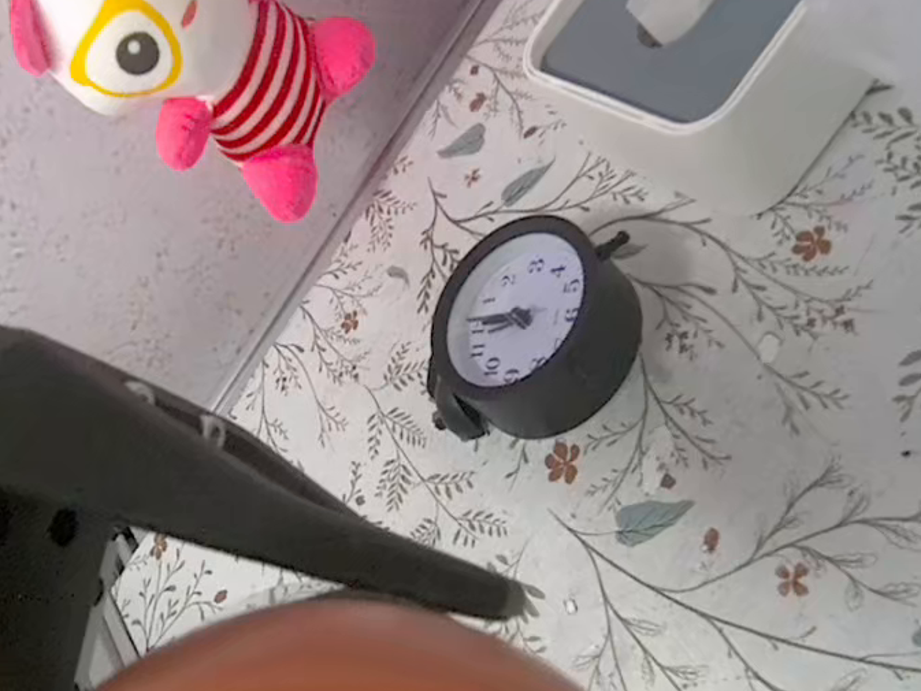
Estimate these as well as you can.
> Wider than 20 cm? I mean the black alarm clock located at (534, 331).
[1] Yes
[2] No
[2]
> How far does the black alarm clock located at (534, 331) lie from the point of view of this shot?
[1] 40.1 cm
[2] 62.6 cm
[1]
